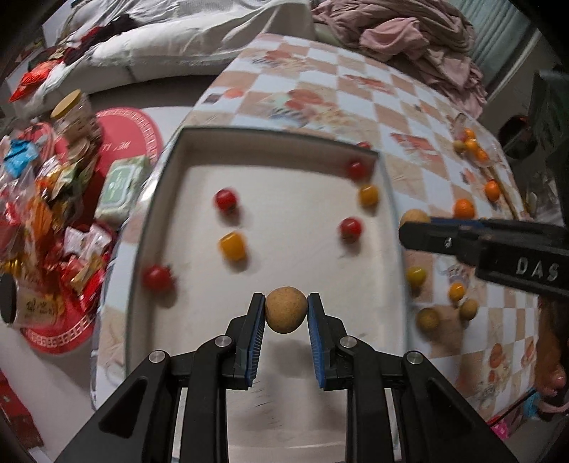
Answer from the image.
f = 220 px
Question: Does pixel (283, 95) or pixel (363, 307) sit farther from the camera?
Answer: pixel (283, 95)

Question: am i right that pixel (240, 294) is further from camera than pixel (185, 380)
(yes/no)
Answer: yes

Question: Quick sanity check: pixel (223, 202) more than 4 inches out from the camera? (yes/no)
Answer: yes

Question: Is pixel (306, 417) at a shallower depth than pixel (384, 227)? (yes/no)
Answer: yes

